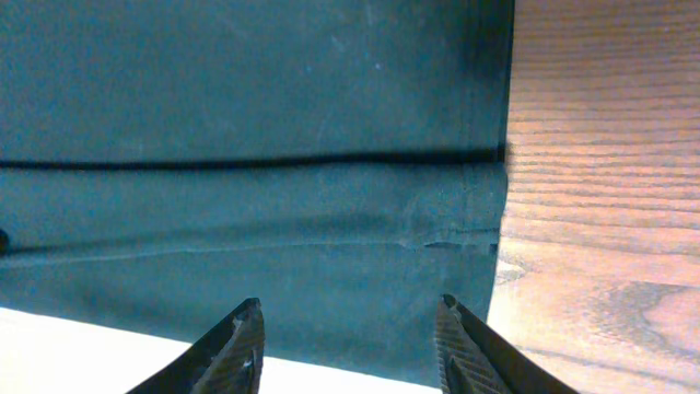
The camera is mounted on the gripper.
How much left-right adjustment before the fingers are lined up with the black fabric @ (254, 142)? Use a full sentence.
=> Compared with the fingertips, the black fabric @ (254, 142) sits off to the side by 5.7 cm to the left.
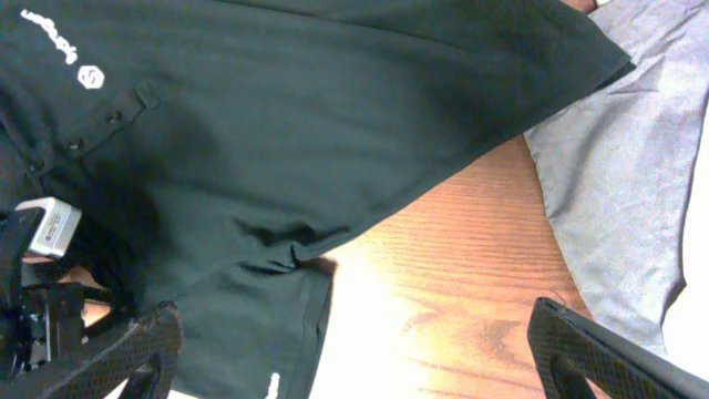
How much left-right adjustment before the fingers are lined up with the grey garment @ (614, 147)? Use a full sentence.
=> Compared with the fingertips, the grey garment @ (614, 147) sits off to the side by 23.9 cm to the right.
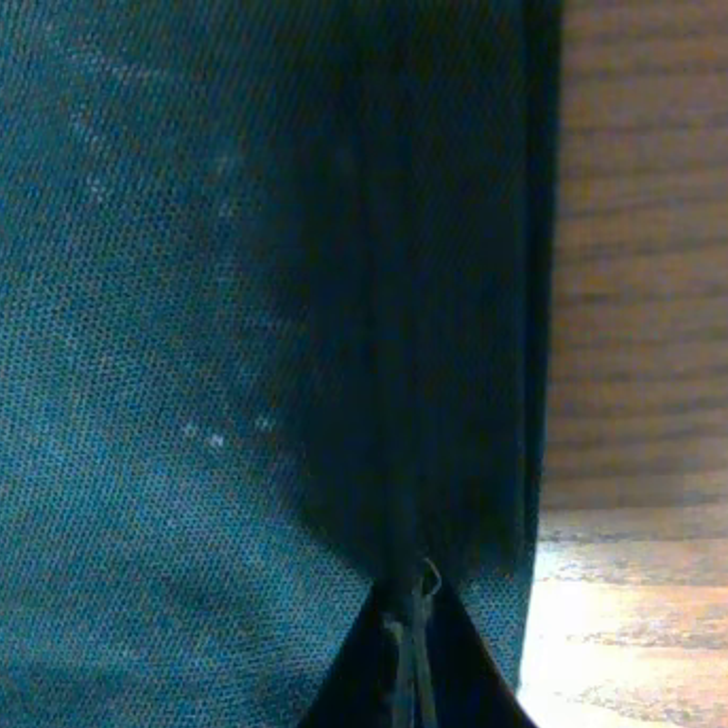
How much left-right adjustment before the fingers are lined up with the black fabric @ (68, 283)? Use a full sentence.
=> Compared with the fingertips, the black fabric @ (68, 283) sits off to the side by 4.5 cm to the left.
